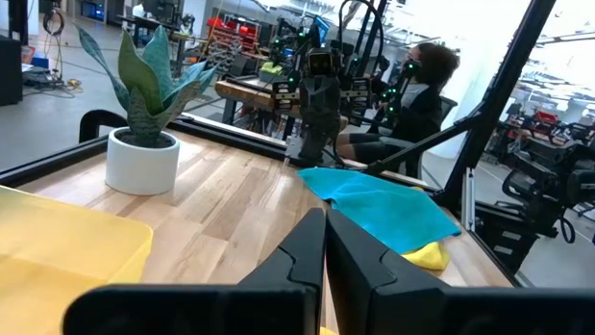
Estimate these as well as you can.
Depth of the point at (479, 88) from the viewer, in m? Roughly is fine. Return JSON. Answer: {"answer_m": 4.44}
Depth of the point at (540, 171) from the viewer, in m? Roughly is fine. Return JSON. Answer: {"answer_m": 0.76}
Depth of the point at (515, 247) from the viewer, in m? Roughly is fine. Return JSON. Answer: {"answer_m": 0.77}
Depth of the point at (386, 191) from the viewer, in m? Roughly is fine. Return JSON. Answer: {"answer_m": 0.61}
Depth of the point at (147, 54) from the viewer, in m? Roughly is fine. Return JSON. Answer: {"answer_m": 0.48}
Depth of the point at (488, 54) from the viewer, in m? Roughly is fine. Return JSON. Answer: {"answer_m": 4.30}
